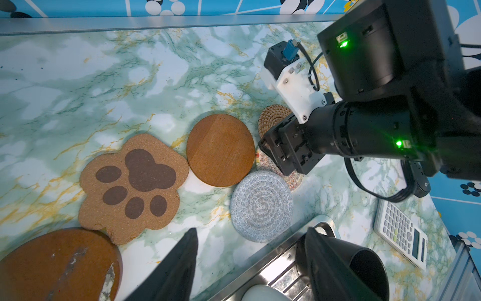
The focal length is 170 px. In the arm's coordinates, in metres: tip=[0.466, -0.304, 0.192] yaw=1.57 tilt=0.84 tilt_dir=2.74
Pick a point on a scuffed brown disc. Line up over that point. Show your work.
Scuffed brown disc: pixel (221, 152)
Spot straight below the gripper: (201, 211)
Offset right in the image ≈ 0.023 m
Offset up in the image ≈ 0.082 m
Image right, in the arm's axes = (cos(yaw), sin(yaw)) = (cos(1.57), sin(1.57)) = (0.001, 1.000)
Image up, in the arm's axes = (-sin(yaw), cos(yaw)) = (-1.000, 0.001)
Move = offset right × image right + offset up × image up = 0.023 × (0.001, 1.000) + 0.082 × (-1.000, 0.001) = (-0.082, 0.023) m
Goal = tip + move = (0.466, -0.304) + (-0.082, 0.023) = (0.384, -0.281) m
Length of the move = √((-0.082)² + 0.023²) = 0.085 m
Lined up before moving (within 0.02 m)? 0.085 ≥ 0.02, so no
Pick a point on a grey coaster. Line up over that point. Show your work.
Grey coaster: pixel (261, 201)
Spot straight below the gripper: (201, 211)
Offset right in the image ≈ 0.099 m
Offset up in the image ≈ 0.011 m
Image right, in the arm's axes = (cos(yaw), sin(yaw)) = (cos(1.57), sin(1.57)) = (0.001, 1.000)
Image up, in the arm's axes = (-sin(yaw), cos(yaw)) = (-1.000, 0.001)
Move = offset right × image right + offset up × image up = 0.099 × (0.001, 1.000) + 0.011 × (-1.000, 0.001) = (-0.011, 0.099) m
Goal = tip + move = (0.466, -0.304) + (-0.011, 0.099) = (0.455, -0.205) m
Length of the move = √((-0.011)² + 0.099²) = 0.100 m
Lined up before moving (within 0.02 m)? 0.100 ≥ 0.02, so no
